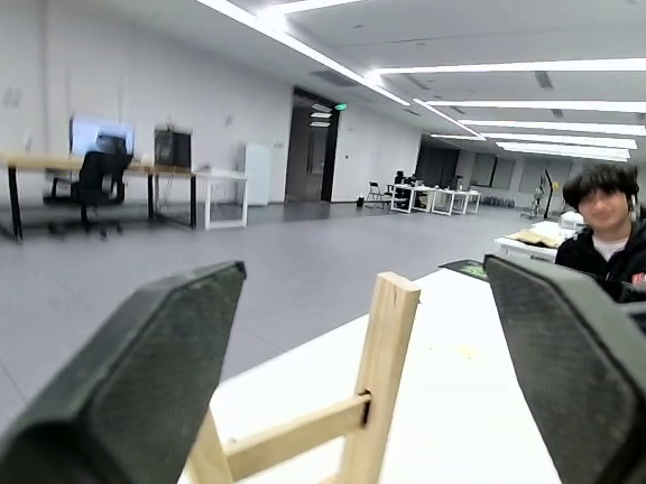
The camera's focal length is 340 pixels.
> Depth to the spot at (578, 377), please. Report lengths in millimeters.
Around 58 millimeters
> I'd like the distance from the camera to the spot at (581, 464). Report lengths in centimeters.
Around 5.7 centimeters
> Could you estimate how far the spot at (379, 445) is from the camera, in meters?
Around 0.216 meters
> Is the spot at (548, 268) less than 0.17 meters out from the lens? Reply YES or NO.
YES
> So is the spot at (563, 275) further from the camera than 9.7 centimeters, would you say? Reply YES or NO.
NO
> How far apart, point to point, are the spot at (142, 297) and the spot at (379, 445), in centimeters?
Around 20.6 centimeters
